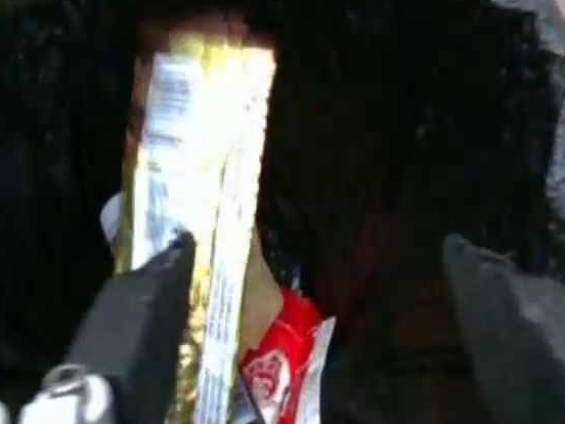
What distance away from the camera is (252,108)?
0.777ft

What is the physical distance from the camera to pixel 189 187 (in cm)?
23.7

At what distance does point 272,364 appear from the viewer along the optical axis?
0.320m

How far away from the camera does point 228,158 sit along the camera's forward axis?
23.6 cm

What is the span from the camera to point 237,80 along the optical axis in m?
0.240

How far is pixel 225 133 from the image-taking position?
0.238 m

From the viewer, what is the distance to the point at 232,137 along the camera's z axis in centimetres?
23.7

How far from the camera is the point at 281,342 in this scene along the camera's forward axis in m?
0.328

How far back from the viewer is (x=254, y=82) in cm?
23.8
